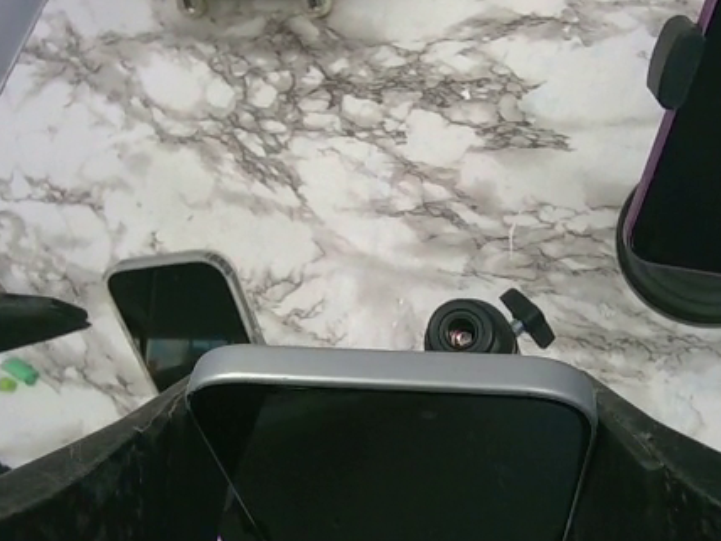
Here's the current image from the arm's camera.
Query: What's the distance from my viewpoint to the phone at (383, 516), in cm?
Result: About 13.7 cm from the camera.
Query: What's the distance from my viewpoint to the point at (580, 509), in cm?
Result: About 12.3 cm from the camera.
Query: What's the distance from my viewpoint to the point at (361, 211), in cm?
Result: About 49.8 cm from the camera.
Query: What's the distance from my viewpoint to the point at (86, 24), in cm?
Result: About 66.3 cm from the camera.
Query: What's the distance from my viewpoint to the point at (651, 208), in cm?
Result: About 22.7 cm from the camera.
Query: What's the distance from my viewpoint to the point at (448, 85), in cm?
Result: About 50.0 cm from the camera.
